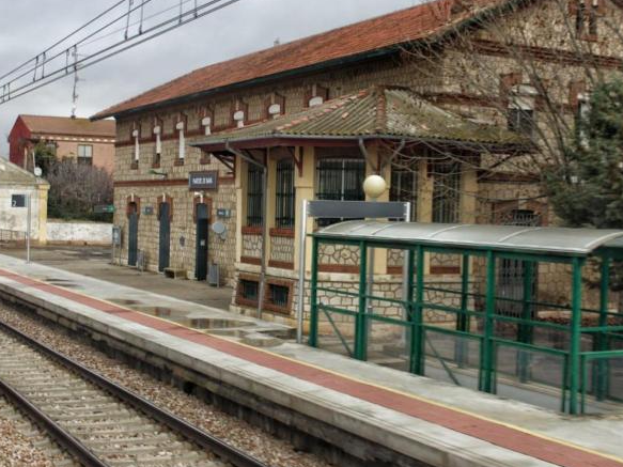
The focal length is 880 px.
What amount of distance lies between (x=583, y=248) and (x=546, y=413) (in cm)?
182

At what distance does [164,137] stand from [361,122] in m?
15.6

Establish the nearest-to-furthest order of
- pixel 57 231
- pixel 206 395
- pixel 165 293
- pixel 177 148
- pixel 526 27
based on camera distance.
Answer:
1. pixel 206 395
2. pixel 526 27
3. pixel 165 293
4. pixel 177 148
5. pixel 57 231

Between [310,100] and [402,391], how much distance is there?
13403mm

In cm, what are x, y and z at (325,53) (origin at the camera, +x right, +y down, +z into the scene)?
(36, -461, 2240)

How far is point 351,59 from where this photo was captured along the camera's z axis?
20254mm

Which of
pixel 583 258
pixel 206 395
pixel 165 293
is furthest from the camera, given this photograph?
pixel 165 293

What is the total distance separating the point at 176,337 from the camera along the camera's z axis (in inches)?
570

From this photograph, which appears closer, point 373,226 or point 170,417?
point 170,417

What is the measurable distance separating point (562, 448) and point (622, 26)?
1440 centimetres

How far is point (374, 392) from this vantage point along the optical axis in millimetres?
10286

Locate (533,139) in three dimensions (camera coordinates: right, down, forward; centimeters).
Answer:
(462, -196, 1816)

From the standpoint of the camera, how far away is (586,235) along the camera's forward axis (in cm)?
957

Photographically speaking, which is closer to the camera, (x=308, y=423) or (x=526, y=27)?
(x=308, y=423)

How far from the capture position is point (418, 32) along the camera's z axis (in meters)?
19.0

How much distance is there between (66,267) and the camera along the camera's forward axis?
32.2 m

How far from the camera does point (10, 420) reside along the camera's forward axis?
1040 cm

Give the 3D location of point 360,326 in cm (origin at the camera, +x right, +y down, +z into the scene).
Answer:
(71, 135, 1276)

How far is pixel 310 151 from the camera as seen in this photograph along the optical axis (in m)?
18.0

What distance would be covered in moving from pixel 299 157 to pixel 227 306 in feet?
17.1

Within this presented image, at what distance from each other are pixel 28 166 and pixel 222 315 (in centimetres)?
5831

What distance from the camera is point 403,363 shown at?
12.8 meters

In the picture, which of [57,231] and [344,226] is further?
[57,231]
